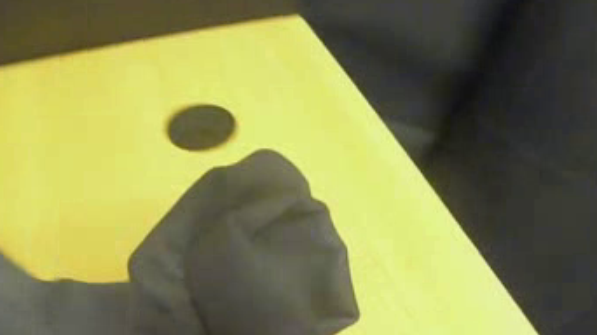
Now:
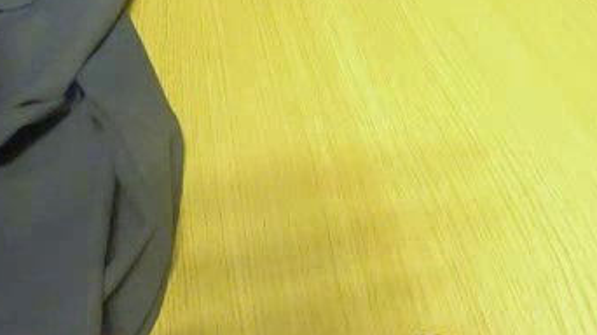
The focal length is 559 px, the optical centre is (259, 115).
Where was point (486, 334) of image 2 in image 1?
out of view
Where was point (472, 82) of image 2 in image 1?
out of view
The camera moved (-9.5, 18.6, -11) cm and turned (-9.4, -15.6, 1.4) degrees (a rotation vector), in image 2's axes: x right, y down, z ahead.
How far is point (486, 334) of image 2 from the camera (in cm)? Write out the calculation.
In image 1: out of view, so can't triangulate
Depth ≈ 21.9 cm
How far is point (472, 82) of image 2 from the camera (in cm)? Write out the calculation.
In image 1: out of view, so can't triangulate
Depth ≈ 32.7 cm
